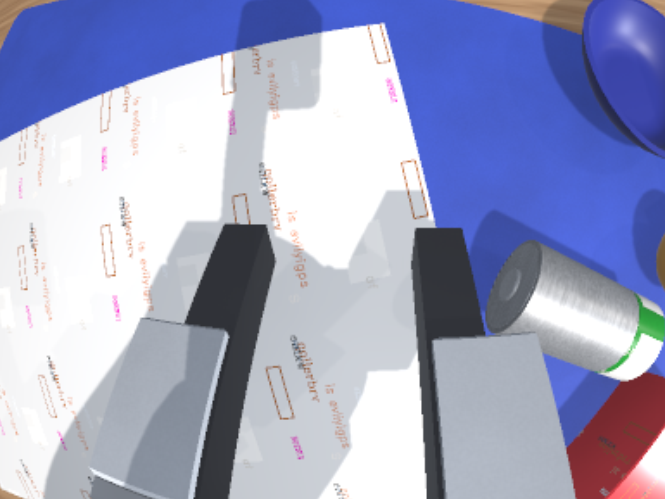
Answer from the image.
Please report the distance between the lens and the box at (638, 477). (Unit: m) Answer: The depth is 0.078 meters.
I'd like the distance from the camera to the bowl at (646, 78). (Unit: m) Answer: Somewhere near 0.115 meters.
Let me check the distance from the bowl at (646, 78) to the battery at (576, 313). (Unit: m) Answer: Looks like 0.134 meters.
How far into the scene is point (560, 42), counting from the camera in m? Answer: Approximately 0.123 meters.
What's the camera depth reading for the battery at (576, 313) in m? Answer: 0.088 meters from the camera.
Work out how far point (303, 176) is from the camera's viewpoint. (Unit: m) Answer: 0.128 meters from the camera.
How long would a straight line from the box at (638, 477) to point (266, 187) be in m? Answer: My estimate is 0.174 meters.
